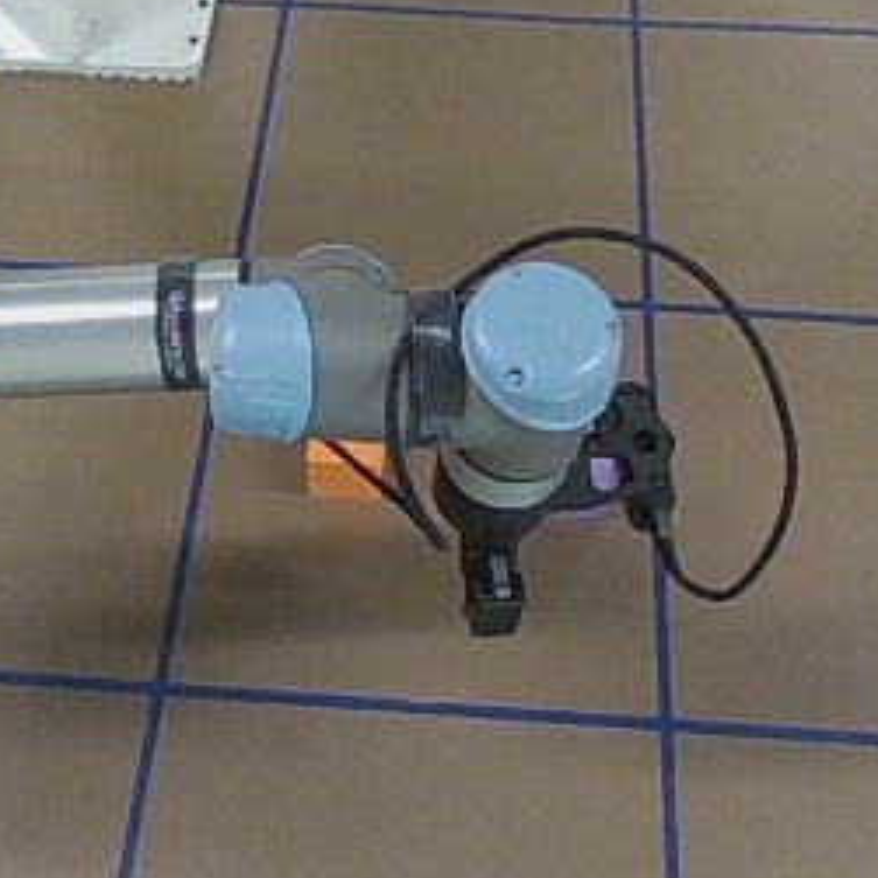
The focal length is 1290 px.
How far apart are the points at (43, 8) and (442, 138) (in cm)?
47.9
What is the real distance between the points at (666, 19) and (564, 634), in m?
0.747
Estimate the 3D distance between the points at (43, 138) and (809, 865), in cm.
98.9
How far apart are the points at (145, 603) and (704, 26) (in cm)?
88.3
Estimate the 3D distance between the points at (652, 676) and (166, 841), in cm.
39.3
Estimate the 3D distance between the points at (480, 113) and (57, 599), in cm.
66.4
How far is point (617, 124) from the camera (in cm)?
136.9
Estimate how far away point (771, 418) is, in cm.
116.6
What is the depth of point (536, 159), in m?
1.344
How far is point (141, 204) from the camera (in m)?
1.303
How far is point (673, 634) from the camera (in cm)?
104.1
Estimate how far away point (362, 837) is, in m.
0.955
